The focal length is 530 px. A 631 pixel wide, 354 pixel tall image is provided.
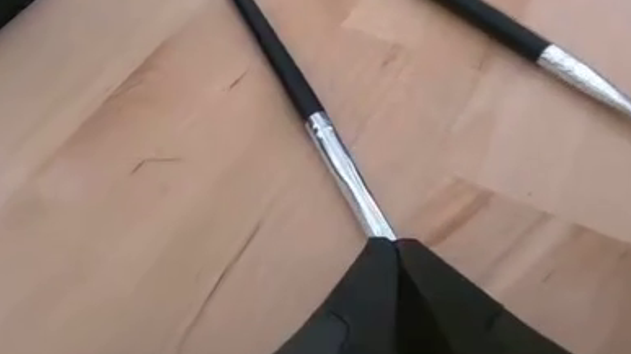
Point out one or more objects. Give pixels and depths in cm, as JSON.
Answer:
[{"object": "dark-handled paintbrush", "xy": [282, 80], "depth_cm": 13.5}]

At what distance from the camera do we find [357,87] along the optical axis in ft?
0.436

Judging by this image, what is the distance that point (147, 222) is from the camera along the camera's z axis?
0.121m

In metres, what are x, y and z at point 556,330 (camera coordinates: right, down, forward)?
(0.044, 0.028, 0.092)

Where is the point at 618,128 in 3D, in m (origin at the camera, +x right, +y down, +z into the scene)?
(0.067, -0.011, 0.113)

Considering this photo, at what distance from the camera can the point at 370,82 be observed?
0.437ft

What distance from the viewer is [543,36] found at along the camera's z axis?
131 millimetres

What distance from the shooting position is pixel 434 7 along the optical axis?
144mm

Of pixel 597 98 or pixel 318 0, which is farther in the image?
pixel 318 0

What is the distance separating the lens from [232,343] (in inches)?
4.02

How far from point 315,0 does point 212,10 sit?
0.030 meters

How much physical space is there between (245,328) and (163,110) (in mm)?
64

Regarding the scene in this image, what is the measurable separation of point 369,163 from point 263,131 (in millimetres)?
28

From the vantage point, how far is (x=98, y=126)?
140 mm

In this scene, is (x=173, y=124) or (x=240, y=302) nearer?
(x=240, y=302)

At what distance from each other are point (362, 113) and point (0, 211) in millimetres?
89

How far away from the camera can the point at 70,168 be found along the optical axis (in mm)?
134

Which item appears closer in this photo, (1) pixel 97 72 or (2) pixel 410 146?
(2) pixel 410 146
